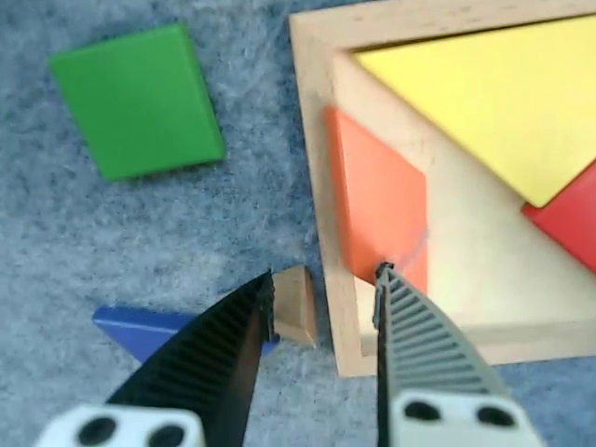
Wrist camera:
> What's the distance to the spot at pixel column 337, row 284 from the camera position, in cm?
approximately 13.7 cm
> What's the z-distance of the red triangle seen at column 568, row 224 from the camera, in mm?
approximately 122 mm
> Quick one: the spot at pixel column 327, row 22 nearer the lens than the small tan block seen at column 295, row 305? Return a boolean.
true
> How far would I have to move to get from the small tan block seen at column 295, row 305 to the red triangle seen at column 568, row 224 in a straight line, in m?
approximately 0.084 m
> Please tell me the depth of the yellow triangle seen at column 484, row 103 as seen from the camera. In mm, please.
approximately 108 mm
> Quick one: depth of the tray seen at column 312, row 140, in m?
approximately 0.114 m
